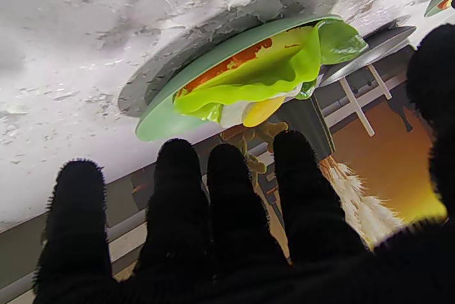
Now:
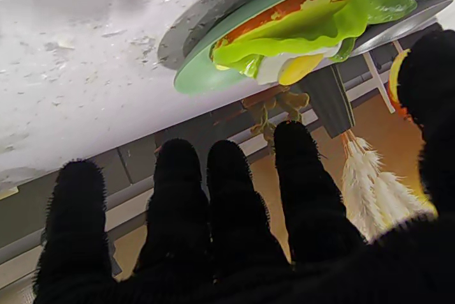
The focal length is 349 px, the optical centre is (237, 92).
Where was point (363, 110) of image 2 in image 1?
[342, 136]
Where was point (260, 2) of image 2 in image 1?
[213, 55]
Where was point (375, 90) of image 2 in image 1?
[353, 114]
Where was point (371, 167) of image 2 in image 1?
[354, 192]
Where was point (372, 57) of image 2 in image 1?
[348, 82]
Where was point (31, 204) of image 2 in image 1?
[2, 257]
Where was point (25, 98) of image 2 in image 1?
out of view
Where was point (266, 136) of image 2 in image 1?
hidden
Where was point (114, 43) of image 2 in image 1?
[69, 103]
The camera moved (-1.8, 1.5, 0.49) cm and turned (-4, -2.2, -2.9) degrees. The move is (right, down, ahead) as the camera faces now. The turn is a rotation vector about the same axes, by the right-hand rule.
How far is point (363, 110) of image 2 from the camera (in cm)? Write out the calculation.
In image 1: (342, 136)
Lens distortion: small
Without the rotation = (342, 136) rotated by (4, 2.2, 2.9) degrees = (354, 117)
Parallax in x = 354 - 363 = -9 px, too small to triangulate
Estimated depth ~ 84.4 cm
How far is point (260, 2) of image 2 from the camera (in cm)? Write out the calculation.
In image 1: (213, 55)
Lens distortion: small
Without the rotation = (213, 55) rotated by (4, 2.2, 2.9) degrees = (229, 29)
Parallax in x = 229 - 260 = -31 px
Pixels from centre = 229 - 237 = -8 px
Depth = (focal length * move right - pixels from centre * move ahead) / parallax = (349 * (-1.8) - (-8) * 0.49) / (-31) = (-628.2 - (-3.92)) / (-31) = -624.28 / (-31) = 20.1 cm
